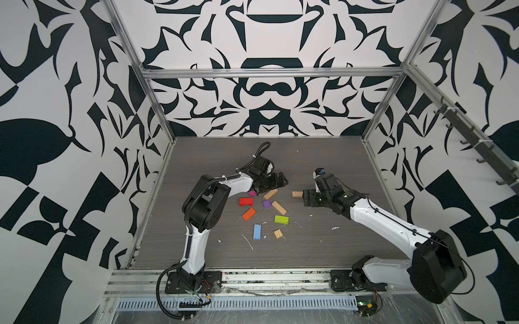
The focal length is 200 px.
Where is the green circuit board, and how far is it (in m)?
(367, 306), 0.712 m
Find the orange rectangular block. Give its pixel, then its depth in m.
(251, 212), 0.922 m
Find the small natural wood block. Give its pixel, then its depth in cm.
(278, 233), 86.0 cm
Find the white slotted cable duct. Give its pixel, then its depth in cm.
(323, 303), 71.9 cm
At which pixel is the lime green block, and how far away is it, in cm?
(279, 219), 90.0 cm
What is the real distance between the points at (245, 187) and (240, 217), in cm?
26.0
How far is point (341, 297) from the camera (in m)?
0.724
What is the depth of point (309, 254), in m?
0.821
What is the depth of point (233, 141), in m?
1.259
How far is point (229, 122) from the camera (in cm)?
120.4
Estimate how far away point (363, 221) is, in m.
0.561
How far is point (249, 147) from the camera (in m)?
1.245
